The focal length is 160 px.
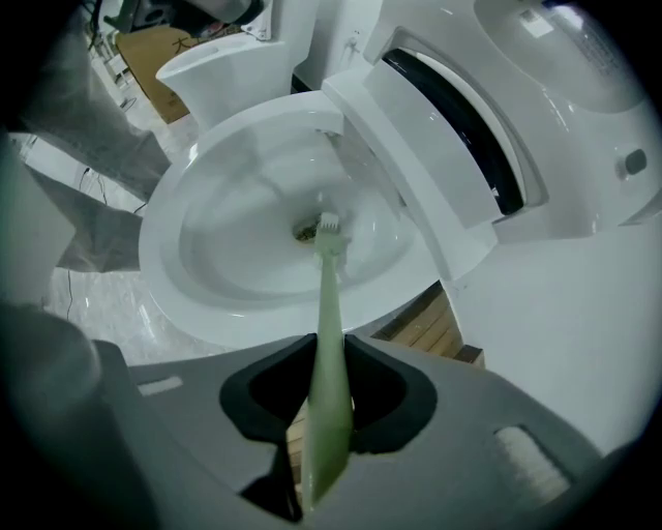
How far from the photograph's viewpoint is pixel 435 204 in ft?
0.58

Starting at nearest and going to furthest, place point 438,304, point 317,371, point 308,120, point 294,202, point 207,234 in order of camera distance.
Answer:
point 317,371, point 308,120, point 207,234, point 294,202, point 438,304

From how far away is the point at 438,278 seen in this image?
0.21 m

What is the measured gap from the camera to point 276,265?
0.32m

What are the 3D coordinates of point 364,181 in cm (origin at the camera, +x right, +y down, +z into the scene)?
(7.2, -16.9, 30.9)

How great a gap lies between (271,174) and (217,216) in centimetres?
13.9

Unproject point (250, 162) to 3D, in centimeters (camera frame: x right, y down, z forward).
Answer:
(-15.3, -19.0, 25.2)

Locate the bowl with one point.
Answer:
(228, 248)

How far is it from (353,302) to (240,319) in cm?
13.0

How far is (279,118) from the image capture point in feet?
0.63

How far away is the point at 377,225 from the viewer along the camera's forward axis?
0.31 metres

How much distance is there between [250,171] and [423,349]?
77.3 centimetres

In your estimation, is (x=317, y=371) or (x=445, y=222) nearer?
(x=317, y=371)

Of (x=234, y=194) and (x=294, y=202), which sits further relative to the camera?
(x=294, y=202)

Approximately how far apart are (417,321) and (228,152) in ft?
2.28

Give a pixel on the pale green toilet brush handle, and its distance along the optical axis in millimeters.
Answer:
(329, 341), 105 millimeters

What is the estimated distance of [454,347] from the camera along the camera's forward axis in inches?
21.13

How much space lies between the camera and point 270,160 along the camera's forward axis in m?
0.28

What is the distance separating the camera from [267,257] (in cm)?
32.4
